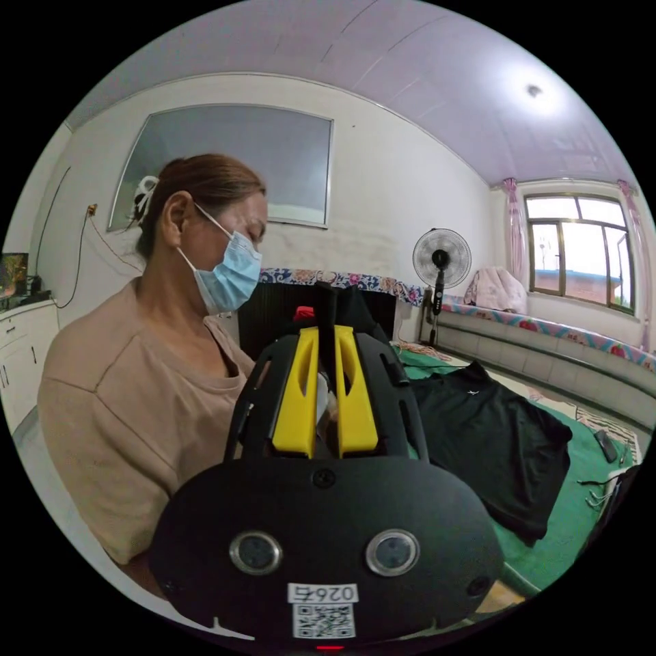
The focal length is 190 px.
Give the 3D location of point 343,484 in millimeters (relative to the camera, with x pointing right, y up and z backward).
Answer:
(4, -44, -45)

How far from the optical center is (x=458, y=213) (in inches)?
87.59

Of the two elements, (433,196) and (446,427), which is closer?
(446,427)

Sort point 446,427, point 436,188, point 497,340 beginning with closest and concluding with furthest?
1. point 446,427
2. point 497,340
3. point 436,188

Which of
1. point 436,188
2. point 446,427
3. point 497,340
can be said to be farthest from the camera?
point 436,188

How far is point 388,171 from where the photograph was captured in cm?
177.8

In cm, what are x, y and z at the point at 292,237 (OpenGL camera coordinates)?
(-35.0, 89.0, -167.5)

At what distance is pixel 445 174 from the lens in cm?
202.1

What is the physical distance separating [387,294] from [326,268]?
69.6cm

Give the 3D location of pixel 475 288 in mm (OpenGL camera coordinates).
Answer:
(2312, 683, -2495)

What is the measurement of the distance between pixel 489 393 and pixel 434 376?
362mm

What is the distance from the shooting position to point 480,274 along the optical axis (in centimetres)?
250.7

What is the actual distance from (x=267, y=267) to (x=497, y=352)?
237.3cm

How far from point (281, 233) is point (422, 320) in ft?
6.643

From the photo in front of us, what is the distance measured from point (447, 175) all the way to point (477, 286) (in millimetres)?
1805

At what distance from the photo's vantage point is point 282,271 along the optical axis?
1.589m

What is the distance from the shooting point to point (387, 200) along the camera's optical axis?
1.867m

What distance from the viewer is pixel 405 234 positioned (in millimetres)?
2040

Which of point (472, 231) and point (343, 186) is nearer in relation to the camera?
point (343, 186)

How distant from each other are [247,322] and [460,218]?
3.240 m

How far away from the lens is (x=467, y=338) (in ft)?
5.911

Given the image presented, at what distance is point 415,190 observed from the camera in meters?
1.937
